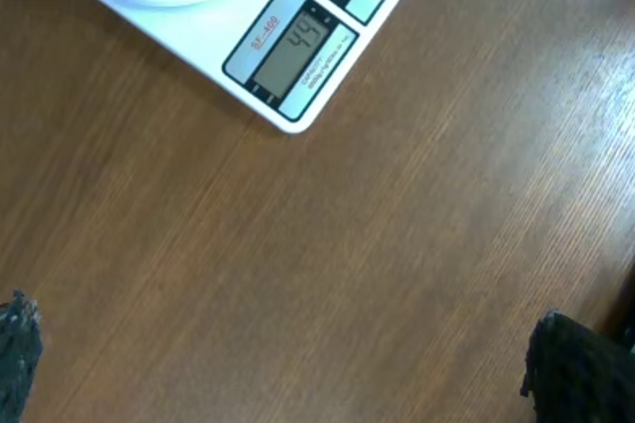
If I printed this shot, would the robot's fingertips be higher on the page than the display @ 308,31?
No.
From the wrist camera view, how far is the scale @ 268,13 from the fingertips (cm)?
24.7 centimeters from the fingertips.
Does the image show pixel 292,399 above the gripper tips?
No.
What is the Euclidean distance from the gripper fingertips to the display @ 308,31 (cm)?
24.5 centimeters.
